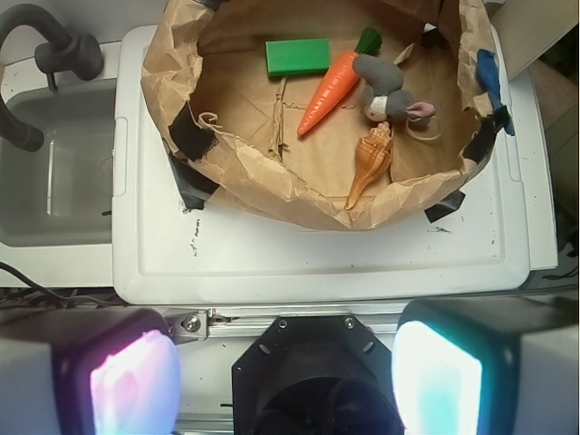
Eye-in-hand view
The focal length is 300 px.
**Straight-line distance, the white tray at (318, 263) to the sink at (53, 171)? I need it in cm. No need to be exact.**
That's roughly 32 cm.

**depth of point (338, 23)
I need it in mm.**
Approximately 288 mm.

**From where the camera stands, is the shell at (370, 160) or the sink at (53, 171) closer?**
The shell, by the look of it.

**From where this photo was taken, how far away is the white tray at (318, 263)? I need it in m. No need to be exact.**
Approximately 0.28 m.

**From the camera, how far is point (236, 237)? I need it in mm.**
It's about 282 mm away.

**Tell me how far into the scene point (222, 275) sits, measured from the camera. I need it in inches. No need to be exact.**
Approximately 11 in.

